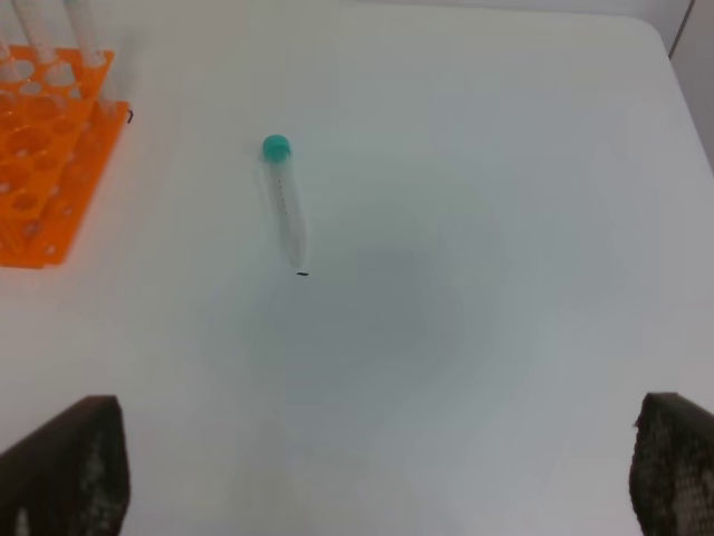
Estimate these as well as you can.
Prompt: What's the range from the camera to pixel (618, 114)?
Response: 0.581 m

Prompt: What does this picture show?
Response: A capped clear tube lies on a pale tabletop, with part of an orange rack at the left edge.

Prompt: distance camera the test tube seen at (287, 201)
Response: 0.520 m

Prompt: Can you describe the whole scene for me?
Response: A mostly bare, pale tabletop fills the view, with a clear tube with a teal cap lying on it. An orange rack holding some clear tubes is partly visible at the upper left. Dark, blurry gripper fingers show at the lower left and right edges.

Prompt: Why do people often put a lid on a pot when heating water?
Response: A lid keeps the heat in, so the water boils sooner.

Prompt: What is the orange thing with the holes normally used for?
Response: Holding tubes upright

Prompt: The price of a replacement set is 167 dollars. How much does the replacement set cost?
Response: The replacement set costs 167 dollars.

